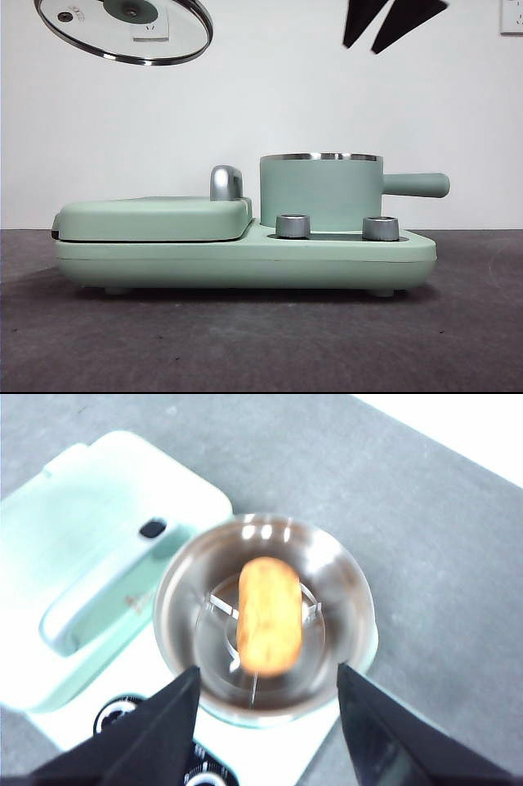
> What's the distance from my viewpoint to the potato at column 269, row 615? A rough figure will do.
10 inches, roughly.
